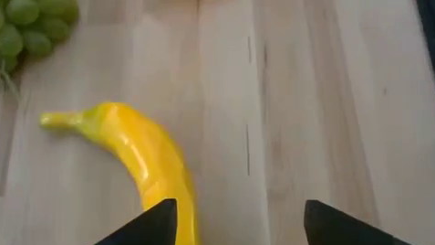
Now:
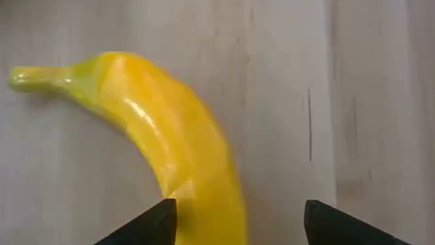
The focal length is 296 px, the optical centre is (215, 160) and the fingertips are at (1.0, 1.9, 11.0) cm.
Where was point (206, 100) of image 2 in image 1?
[174, 133]
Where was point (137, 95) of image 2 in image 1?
[126, 131]
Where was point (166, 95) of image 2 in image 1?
[146, 132]
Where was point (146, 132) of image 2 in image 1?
[131, 157]
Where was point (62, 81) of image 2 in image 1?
[74, 122]
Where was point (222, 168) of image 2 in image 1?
[181, 179]
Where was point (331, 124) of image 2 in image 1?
[263, 150]
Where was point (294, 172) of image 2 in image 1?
[236, 184]
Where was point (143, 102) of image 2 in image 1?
[130, 137]
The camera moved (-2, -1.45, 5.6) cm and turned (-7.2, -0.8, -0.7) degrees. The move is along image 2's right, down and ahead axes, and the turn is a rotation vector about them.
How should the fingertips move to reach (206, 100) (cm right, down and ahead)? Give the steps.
Match in image 1: (174, 133)
Lens distortion: small
With the camera's turn undone = (174, 133) rotated by (7.2, 0.8, 0.7) degrees = (178, 94)
Disparity in x = 178 - 206 = -28 px
Pixels from centre = 178 - 215 = -37 px
Depth = (focal length * move right - pixels from centre * move ahead) / disparity = (296 * (-2) - (-37) * 5.6) / (-28) = (-592 - (-207.2)) / (-28) = -384.8 / (-28) = 13.7 cm
Right of the camera = (x - centre x) * depth / focal length = (206 - 215) * 13.7 / 296 = -0.4 cm
Down from the camera = (y - centre y) * depth / focal length = (100 - 160) * 13.7 / 296 = -2.8 cm
Offset = (right, down, depth) - fingertips = (-0.4, -2.8, 13.7) - (1.0, 1.9, 11.0) = (-1.4, -4.7, 2.7) cm
Between the fingers? no
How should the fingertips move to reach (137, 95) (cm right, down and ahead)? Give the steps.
Match in image 1: (126, 131)
Lens distortion: small, but the shift is too small to rely on once the turn is undone
Estimated depth ≈ 11.8 cm
Right of the camera = (x - centre x) * depth / focal length = (137 - 215) * 11.8 / 296 = -3.1 cm
Down from the camera = (y - centre y) * depth / focal length = (95 - 160) * 11.8 / 296 = -2.6 cm
Offset = (right, down, depth) - fingertips = (-3.1, -2.6, 11.8) - (1.0, 1.9, 11.0) = (-4.1, -4.5, 0.8) cm
Between the fingers? no
